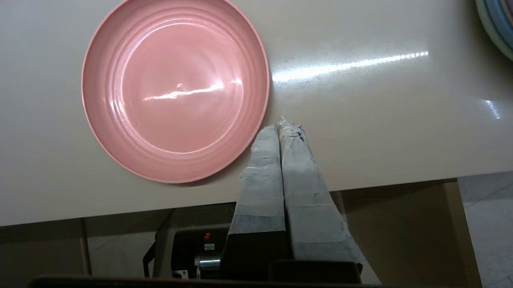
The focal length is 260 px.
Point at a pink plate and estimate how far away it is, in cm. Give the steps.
Pixel: (175, 72)
Opposite edges: (82, 91), (268, 91)
Apparent size = 268 - 82 = 186 px
Real size ≈ 19.3 cm
Depth = focal length * real size / apparent size = 260 * 19.3 / 186 = 27.0 cm
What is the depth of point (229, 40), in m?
0.262
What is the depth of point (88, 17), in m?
0.282
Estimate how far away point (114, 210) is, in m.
0.292
